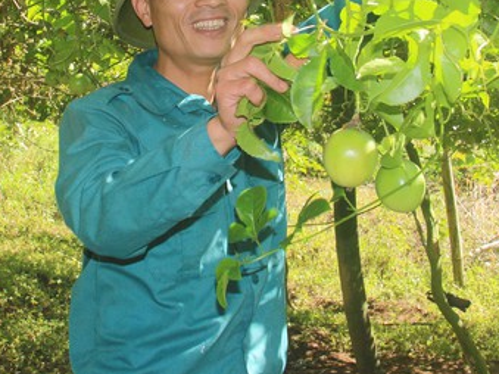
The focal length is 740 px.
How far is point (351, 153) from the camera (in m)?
0.91
